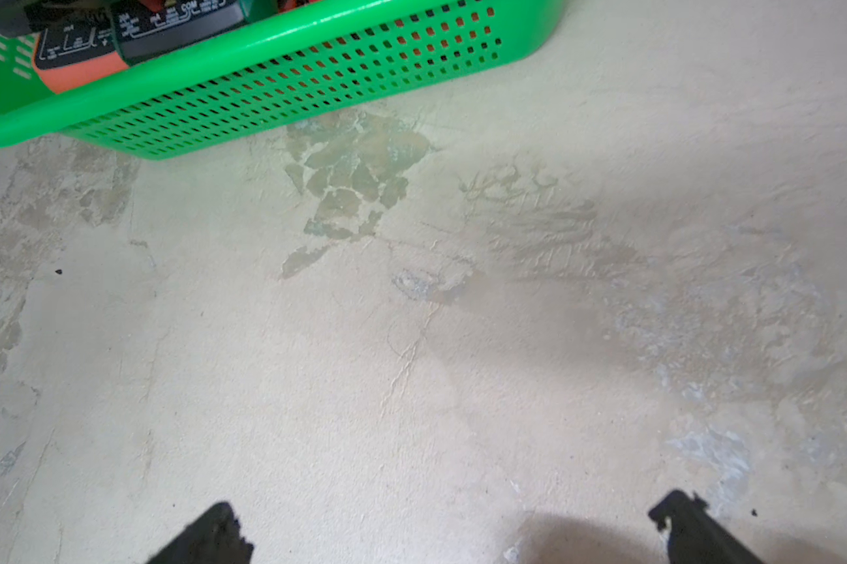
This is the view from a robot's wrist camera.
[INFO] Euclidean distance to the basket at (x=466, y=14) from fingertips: 19.8 cm
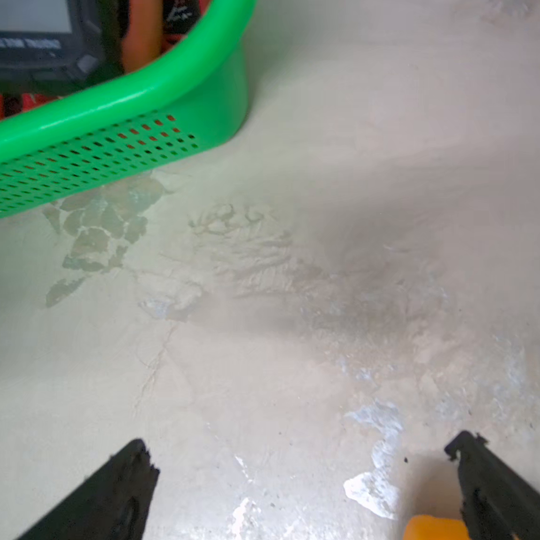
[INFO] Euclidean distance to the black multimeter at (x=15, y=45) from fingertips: 18.2 cm
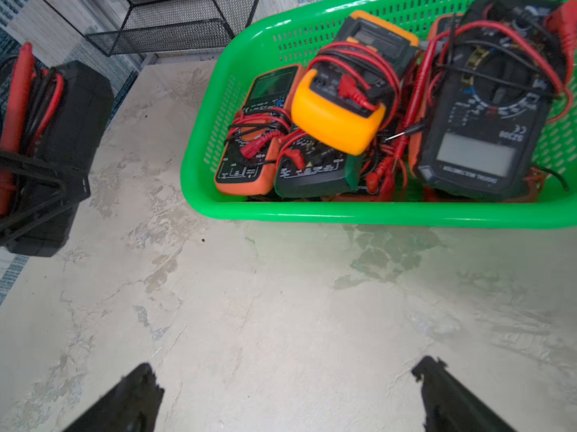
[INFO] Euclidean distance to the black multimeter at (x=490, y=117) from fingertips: 19.9 cm
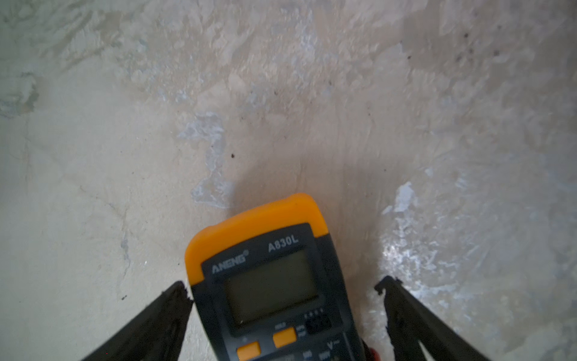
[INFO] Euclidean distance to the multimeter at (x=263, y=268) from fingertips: 1.9 cm
